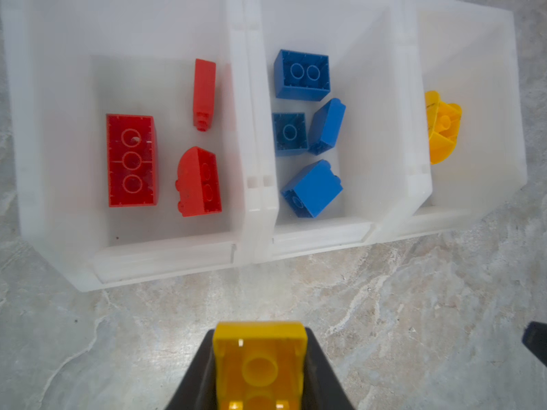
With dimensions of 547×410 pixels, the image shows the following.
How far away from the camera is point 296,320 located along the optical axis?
0.23m

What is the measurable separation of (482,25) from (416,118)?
0.385ft

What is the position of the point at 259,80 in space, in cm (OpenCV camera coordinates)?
(-0.9, -7.1, 14.2)

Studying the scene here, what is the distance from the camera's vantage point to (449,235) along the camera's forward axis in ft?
0.97

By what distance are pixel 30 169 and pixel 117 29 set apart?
0.12 meters

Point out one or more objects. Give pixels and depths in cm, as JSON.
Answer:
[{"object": "containers", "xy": [162, 255], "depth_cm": 15.3}, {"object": "yellow lego", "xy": [259, 369], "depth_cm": 7.2}]

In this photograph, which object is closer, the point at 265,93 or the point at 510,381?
the point at 265,93

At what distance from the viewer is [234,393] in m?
0.07

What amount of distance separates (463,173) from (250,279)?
241 mm

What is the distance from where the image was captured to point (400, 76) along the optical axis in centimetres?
17.6

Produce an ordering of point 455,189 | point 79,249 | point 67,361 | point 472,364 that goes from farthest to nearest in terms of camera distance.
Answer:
point 472,364, point 455,189, point 67,361, point 79,249

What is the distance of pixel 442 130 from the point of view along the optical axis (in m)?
0.24

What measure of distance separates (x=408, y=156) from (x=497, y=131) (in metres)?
0.12

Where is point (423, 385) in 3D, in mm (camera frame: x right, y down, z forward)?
(173, 196, 275)

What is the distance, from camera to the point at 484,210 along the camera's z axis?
0.24 m

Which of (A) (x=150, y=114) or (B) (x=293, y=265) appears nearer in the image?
(A) (x=150, y=114)

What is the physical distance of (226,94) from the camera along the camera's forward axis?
0.16 m

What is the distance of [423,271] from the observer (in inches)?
11.07
